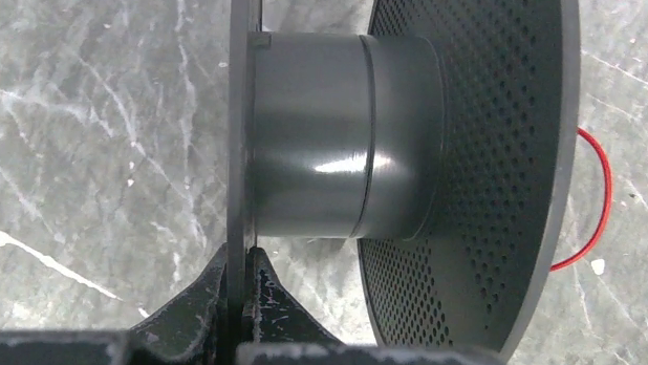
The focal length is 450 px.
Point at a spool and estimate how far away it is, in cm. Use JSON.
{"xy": [314, 135], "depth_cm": 13.8}
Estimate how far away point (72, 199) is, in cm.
28.5
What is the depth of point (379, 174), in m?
0.141
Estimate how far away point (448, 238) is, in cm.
13.4
